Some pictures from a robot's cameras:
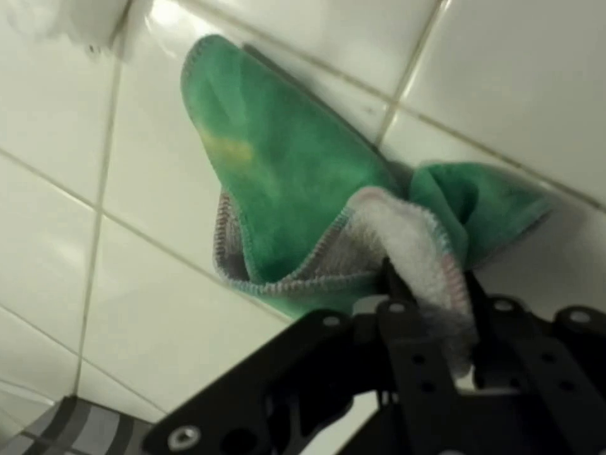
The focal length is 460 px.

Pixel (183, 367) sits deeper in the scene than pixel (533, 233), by 11 cm.
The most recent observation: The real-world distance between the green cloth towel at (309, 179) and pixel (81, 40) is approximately 11 cm.
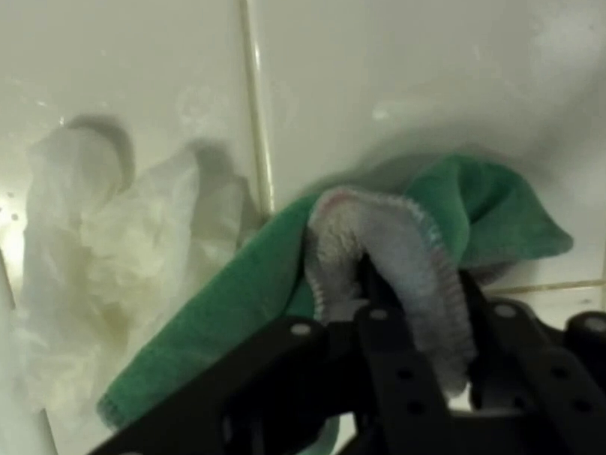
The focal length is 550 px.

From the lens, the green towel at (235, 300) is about 15 cm away.
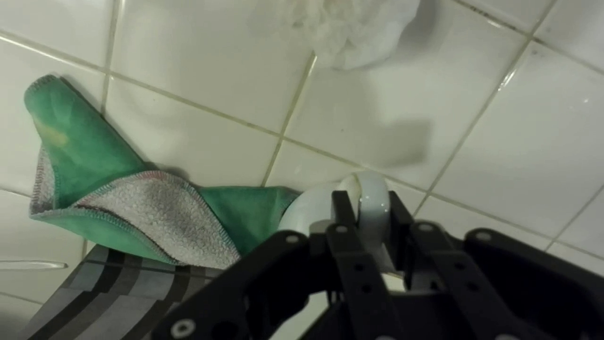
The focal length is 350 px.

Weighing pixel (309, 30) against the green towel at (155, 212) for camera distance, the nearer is pixel (309, 30).
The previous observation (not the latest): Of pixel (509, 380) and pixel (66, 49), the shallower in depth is pixel (509, 380).
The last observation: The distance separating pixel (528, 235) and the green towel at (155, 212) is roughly 27 cm.
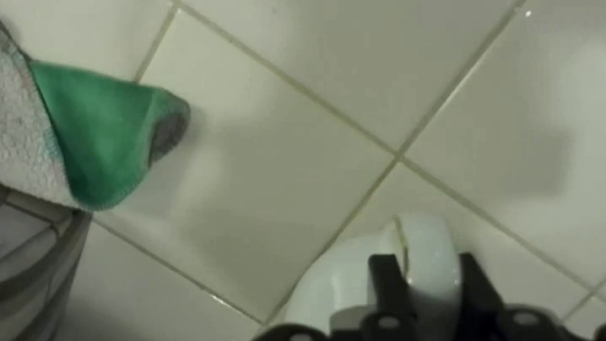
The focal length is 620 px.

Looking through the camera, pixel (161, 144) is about 27 cm away.
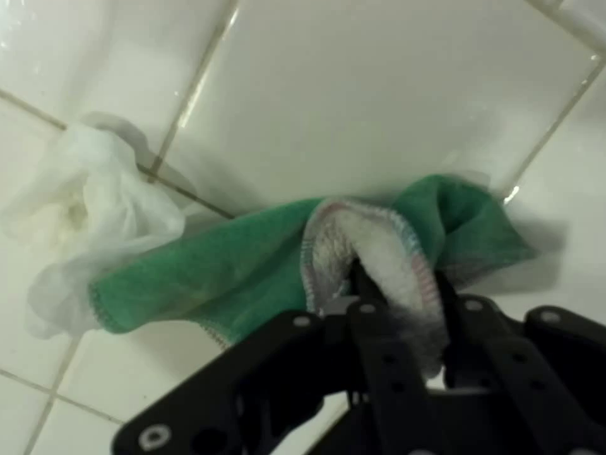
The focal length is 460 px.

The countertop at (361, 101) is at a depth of 15 cm.
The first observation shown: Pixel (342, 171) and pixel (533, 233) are 7 cm apart.
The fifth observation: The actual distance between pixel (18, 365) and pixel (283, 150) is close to 15 cm.
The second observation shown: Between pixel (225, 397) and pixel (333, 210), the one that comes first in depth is pixel (225, 397).
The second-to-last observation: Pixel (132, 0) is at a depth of 26 cm.
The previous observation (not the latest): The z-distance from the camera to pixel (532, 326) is 12 cm.
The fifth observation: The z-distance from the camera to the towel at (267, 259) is 16 cm.
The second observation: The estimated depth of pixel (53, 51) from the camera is 15 cm.
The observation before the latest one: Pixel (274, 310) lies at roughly 30 cm from the camera.
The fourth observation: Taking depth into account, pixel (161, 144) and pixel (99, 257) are 8 cm apart.
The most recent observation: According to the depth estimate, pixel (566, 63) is 15 cm from the camera.
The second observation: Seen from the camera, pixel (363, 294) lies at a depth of 16 cm.
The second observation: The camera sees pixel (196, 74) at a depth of 15 cm.
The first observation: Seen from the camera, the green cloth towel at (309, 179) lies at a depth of 16 cm.
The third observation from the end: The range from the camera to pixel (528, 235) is 26 cm.
